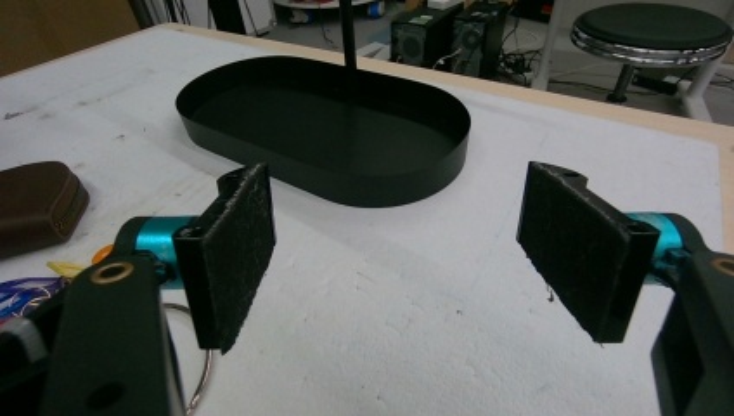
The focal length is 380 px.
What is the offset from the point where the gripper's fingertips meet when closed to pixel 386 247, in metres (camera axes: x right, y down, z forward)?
(0.004, 0.019, 0.136)

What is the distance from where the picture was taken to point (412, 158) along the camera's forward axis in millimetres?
316

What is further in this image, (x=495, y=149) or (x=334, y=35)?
(x=334, y=35)

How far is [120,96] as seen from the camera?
45.3cm

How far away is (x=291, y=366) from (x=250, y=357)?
0.02 metres

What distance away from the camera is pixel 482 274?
22.6cm

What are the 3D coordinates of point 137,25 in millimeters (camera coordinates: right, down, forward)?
(-1084, -862, 1767)

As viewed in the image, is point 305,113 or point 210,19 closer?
point 305,113

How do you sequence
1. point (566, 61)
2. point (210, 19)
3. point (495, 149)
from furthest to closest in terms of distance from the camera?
point (566, 61), point (210, 19), point (495, 149)

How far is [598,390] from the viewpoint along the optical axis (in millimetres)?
174

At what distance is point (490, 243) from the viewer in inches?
9.62

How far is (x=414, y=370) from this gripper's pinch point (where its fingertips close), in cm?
10.6

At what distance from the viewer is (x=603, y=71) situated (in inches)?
72.86

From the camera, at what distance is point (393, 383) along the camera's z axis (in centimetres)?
18.2

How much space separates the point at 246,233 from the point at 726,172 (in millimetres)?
358

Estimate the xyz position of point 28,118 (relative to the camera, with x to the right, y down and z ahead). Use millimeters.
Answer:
(-380, -100, 420)

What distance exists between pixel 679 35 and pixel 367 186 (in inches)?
36.65

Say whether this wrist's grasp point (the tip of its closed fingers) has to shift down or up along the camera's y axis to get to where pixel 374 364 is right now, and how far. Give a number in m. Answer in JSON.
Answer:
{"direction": "down", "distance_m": 0.073}

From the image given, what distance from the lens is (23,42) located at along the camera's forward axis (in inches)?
58.47

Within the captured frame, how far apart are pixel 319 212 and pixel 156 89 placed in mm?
326

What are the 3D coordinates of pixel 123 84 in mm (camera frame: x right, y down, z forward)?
(-312, -158, 479)

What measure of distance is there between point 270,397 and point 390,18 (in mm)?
2969

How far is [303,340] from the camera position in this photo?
7.95 inches

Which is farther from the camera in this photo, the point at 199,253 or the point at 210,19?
the point at 210,19

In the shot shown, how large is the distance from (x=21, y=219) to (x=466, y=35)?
168.5 centimetres

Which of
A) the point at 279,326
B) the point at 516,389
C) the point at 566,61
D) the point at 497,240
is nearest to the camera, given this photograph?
the point at 516,389

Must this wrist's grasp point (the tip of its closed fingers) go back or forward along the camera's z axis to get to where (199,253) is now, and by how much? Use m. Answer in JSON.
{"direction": "back", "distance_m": 0.040}
